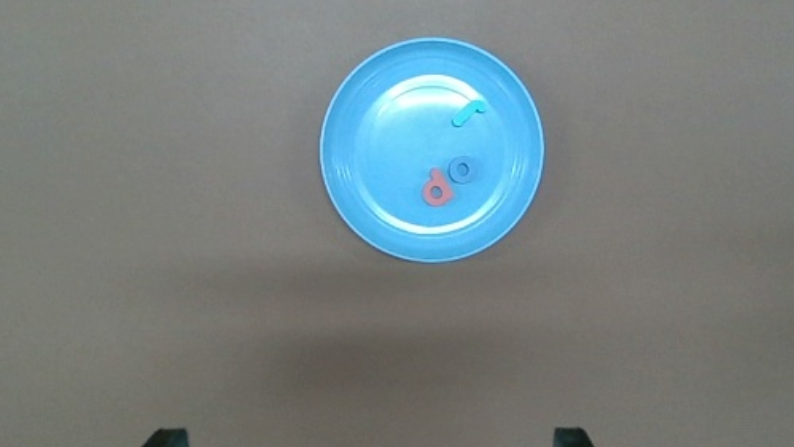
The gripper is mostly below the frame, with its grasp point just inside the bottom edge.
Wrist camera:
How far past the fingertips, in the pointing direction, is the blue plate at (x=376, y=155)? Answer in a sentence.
The approach-axis offset between the TCP and the blue plate at (x=376, y=155) is 0.40 m.

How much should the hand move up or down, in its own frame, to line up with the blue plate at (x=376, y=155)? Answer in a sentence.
For the arm to point straight at the blue plate at (x=376, y=155), its up/down shift in the end effector's frame is 0.08 m up.

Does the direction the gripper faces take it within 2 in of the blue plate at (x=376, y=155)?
no

